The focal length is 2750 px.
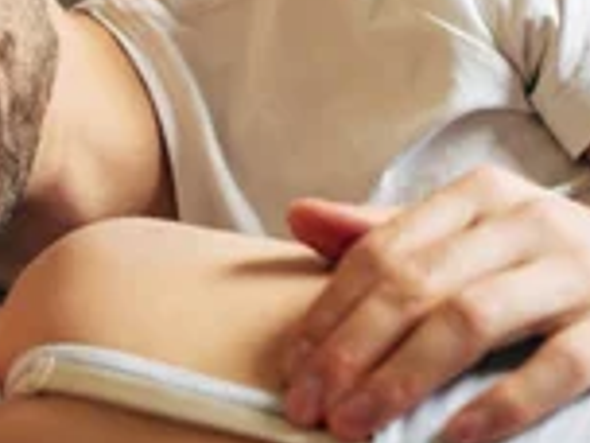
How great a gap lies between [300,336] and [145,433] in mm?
76

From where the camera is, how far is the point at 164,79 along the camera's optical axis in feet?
5.43

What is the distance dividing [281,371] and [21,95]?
0.48 m

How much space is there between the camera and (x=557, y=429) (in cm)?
109

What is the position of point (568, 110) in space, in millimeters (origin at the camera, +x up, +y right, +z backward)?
(62, 152, -1542)

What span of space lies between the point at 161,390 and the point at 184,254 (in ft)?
0.30

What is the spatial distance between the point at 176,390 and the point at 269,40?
560 millimetres

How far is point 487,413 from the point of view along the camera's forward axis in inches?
42.2

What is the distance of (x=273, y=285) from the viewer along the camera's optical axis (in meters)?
1.16

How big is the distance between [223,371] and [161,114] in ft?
1.83

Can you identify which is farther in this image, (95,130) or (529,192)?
(95,130)

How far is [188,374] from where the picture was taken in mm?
1091

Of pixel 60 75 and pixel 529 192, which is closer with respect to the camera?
pixel 529 192

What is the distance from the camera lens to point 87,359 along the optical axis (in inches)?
43.2

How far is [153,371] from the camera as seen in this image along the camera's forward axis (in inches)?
42.9

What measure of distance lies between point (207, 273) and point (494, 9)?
46 cm

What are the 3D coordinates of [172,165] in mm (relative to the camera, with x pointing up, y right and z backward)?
(34, -73, -1637)

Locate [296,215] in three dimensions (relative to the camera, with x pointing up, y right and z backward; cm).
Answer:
(0, 0, -118)

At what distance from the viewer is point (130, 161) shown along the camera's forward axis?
164 centimetres

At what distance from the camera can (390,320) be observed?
110 centimetres

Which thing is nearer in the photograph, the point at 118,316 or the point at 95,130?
the point at 118,316
